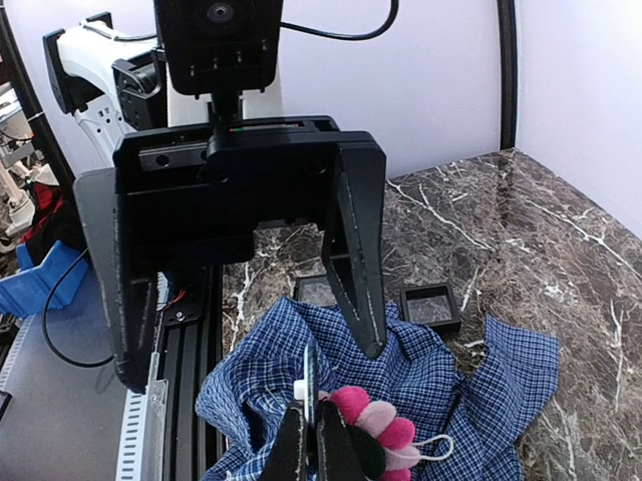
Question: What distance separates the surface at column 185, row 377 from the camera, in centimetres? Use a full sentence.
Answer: Measured from the camera, the surface at column 185, row 377 is 41.4 centimetres away.

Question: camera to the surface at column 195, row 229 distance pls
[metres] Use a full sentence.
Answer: From the viewpoint of this photo, the surface at column 195, row 229 is 0.150 metres away.

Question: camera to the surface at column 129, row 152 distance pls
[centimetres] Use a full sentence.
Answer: The surface at column 129, row 152 is at a depth of 12.7 centimetres.

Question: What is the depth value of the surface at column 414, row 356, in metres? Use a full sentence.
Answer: In this image, the depth of the surface at column 414, row 356 is roughly 0.343 metres.

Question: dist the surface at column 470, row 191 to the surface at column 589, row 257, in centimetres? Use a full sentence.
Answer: The actual distance between the surface at column 470, row 191 and the surface at column 589, row 257 is close to 26.2 centimetres.

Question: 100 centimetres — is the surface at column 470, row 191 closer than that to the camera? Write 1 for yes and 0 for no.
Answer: 1

